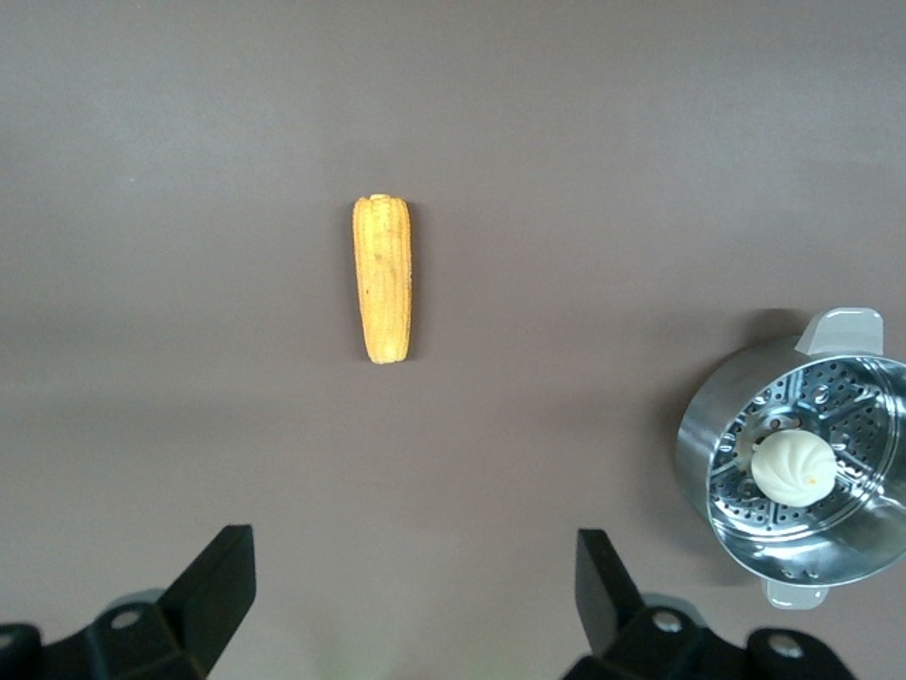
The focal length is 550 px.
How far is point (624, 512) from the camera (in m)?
0.603
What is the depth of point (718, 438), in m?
0.499
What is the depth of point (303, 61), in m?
0.488
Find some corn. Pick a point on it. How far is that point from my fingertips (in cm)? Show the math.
Where the fingertips would meet: at (420, 541), depth: about 16.4 cm
Corn: at (382, 233), depth: about 48.2 cm
Ahead = object depth - fingertip depth = 48.2 - 16.4 = 31.8 cm
Right of the fingertips: about -5.4 cm
Down from the fingertips: about -15.6 cm
Distance = sqrt(ahead^2 + right^2 + down^2) = sqrt(31.8^2 + (-5.4)^2 + (-15.6)^2) = 35.8 cm
